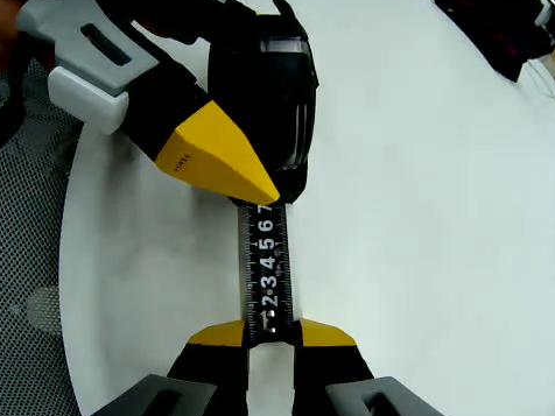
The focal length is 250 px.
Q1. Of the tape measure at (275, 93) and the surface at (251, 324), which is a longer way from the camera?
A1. surface at (251, 324)

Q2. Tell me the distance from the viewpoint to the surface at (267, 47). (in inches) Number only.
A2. 3.2

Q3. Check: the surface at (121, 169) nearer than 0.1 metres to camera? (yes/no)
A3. no

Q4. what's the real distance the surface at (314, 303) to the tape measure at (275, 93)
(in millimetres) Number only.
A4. 111

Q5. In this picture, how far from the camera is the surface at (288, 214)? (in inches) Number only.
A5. 5.8

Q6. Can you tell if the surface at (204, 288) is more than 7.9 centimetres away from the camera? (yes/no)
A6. yes

